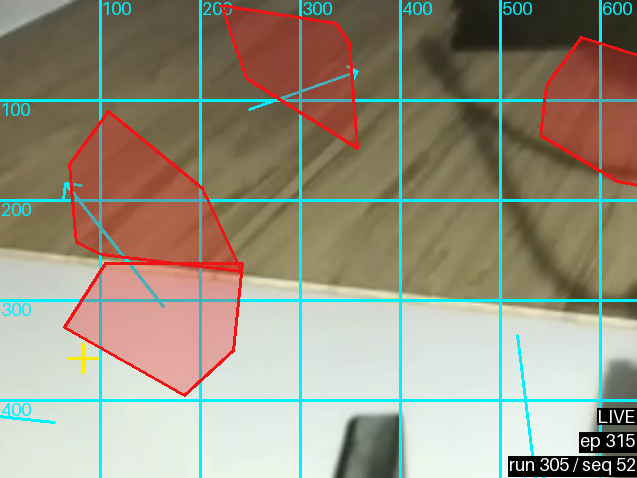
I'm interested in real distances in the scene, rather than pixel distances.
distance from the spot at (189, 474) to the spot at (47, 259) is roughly 28.3 centimeters
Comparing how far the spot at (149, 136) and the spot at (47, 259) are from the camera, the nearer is the spot at (47, 259).
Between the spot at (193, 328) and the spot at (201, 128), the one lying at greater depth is the spot at (201, 128).
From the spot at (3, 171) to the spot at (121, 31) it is 37.1 centimeters.
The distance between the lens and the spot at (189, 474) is 62.0 centimeters.
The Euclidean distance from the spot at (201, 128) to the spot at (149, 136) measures 4.5 centimeters.
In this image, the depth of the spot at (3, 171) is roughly 101.0 centimeters.
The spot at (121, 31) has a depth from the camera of 133.8 centimeters.
